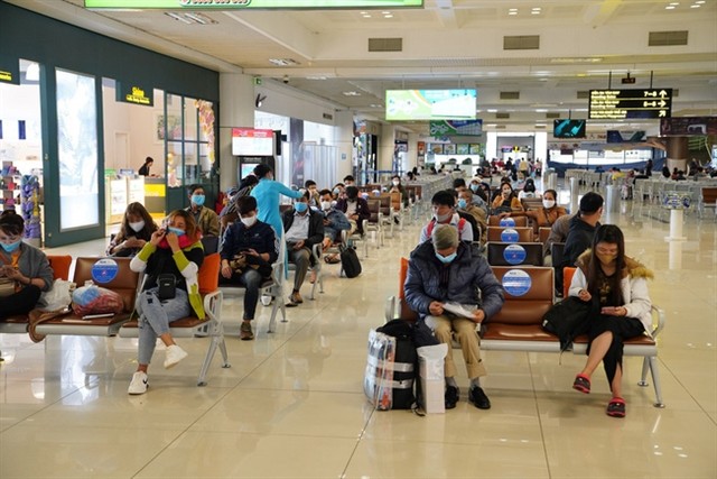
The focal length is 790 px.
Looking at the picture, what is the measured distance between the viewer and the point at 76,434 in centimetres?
470

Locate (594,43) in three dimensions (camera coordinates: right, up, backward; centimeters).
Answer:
(529, 440, -1773)

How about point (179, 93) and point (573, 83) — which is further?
point (573, 83)

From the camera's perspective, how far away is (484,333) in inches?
219

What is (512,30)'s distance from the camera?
17922mm

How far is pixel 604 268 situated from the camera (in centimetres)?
559

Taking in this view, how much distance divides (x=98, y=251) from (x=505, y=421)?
34.4 ft

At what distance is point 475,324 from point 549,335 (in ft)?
1.70

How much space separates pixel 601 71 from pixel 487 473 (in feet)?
58.5

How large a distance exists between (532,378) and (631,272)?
3.79ft

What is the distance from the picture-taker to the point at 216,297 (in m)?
6.16

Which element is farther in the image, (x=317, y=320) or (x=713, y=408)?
(x=317, y=320)

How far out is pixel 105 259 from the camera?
633 cm

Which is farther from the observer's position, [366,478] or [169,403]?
[169,403]

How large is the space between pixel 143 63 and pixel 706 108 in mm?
28128

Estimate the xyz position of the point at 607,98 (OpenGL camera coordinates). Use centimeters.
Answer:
(639, 362, -2027)

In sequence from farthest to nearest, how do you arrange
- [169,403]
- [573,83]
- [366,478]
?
[573,83] → [169,403] → [366,478]

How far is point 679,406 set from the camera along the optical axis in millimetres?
5398

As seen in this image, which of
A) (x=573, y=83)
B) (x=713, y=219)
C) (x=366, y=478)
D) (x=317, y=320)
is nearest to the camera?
(x=366, y=478)

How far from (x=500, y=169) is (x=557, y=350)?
153 feet

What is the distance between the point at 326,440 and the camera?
4.66 metres

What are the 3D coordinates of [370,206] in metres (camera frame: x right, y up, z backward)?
(0.23, 0.63, -15.38)

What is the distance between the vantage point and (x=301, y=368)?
20.7 feet
